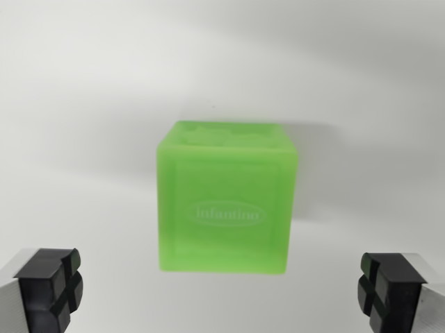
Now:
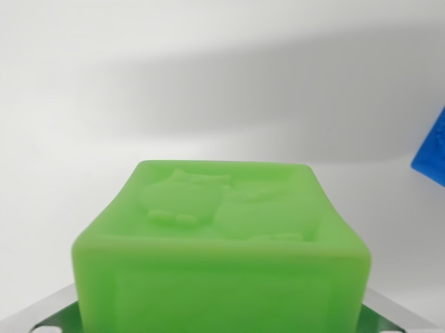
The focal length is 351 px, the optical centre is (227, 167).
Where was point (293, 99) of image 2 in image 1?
out of view
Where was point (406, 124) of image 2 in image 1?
out of view
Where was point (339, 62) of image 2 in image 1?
out of view
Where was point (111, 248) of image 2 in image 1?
moved
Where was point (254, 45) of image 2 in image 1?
out of view
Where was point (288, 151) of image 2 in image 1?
out of view
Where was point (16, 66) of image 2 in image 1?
[332, 79]
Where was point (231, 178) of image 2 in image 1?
moved
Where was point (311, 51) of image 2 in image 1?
out of view
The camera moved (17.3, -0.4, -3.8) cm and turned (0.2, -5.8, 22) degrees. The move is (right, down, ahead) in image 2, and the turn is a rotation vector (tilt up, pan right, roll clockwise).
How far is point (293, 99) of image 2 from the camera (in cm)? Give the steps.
Same point in image 1: out of view, so can't triangulate
Depth ≈ 21.2 cm
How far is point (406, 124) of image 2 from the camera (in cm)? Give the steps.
Same point in image 1: out of view, so can't triangulate
Depth ≈ 21.6 cm
